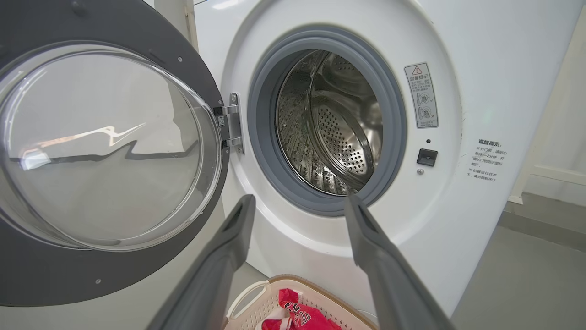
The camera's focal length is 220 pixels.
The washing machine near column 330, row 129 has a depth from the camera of 29.3 in.
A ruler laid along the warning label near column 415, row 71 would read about 3.2 in.
